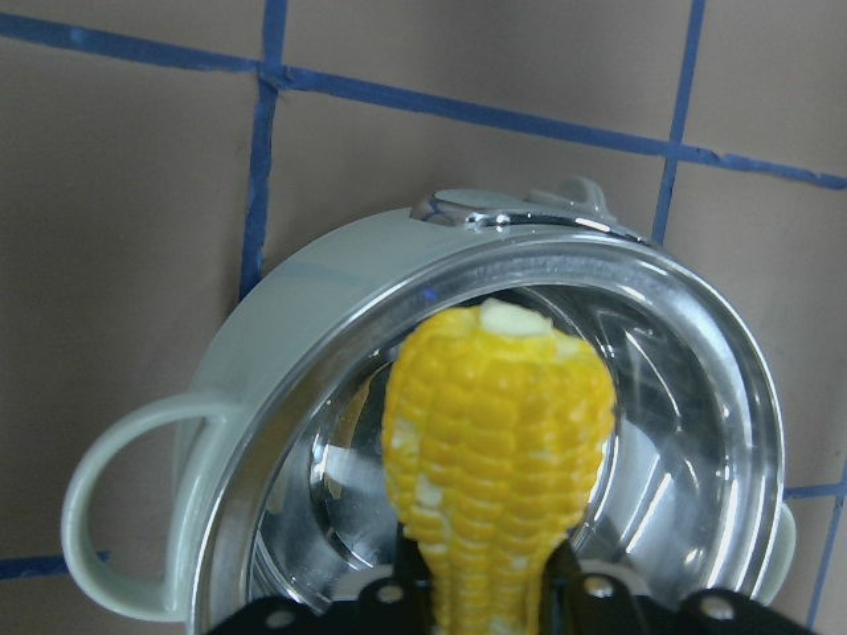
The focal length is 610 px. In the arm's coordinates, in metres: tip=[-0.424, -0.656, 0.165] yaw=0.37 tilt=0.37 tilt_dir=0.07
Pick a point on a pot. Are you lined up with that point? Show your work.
Pot: pixel (285, 398)
Spot straight below the gripper: (474, 539)
Offset right in the picture ≈ -0.042 m
Offset up in the picture ≈ 0.031 m
Picture right, in the arm's axes = (cos(yaw), sin(yaw)) = (cos(0.37), sin(0.37)) = (0.932, 0.362)
Picture up, in the arm's axes = (-sin(yaw), cos(yaw)) = (-0.362, 0.932)
Move = offset right × picture right + offset up × picture up = -0.042 × (0.932, 0.362) + 0.031 × (-0.362, 0.932) = (-0.050, 0.014) m
New position = tip + move = (-0.424, -0.656) + (-0.050, 0.014) = (-0.474, -0.642) m
Distance to move = √((-0.050)² + 0.014²) = 0.052 m
Lined up (within 0.02 m)? 0.052 ≥ 0.02, so no
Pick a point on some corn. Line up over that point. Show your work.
Corn: pixel (502, 438)
Spot straight below the gripper: (474, 539)
Offset right in the picture ≈ -0.009 m (measured in the arm's xy plane; from this camera angle, the point appears right of the landing spot)
Offset up in the picture ≈ 0.042 m
Picture right, in the arm's axes = (cos(yaw), sin(yaw)) = (cos(0.37), sin(0.37)) = (0.932, 0.362)
Picture up, in the arm's axes = (-sin(yaw), cos(yaw)) = (-0.362, 0.932)
Move = offset right × picture right + offset up × picture up = -0.009 × (0.932, 0.362) + 0.042 × (-0.362, 0.932) = (-0.024, 0.036) m
New position = tip + move = (-0.424, -0.656) + (-0.024, 0.036) = (-0.448, -0.620) m
Distance to move = √((-0.024)² + 0.036²) = 0.043 m
Lined up before moving (within 0.02 m)? 0.043 ≥ 0.02, so no
